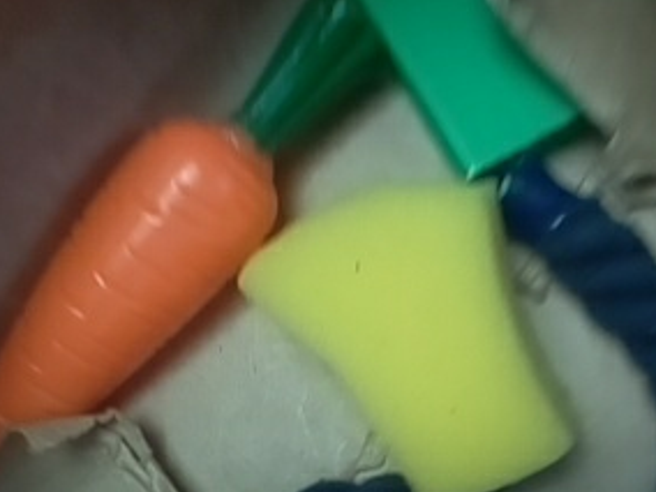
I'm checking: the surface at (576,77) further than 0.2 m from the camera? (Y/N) N
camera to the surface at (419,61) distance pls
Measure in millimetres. 147 mm
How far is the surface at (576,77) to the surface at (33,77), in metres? 0.097 m
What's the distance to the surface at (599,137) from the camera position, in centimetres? 14.6 cm
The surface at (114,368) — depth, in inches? 5.7 in
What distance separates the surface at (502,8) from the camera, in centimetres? 13.1 cm
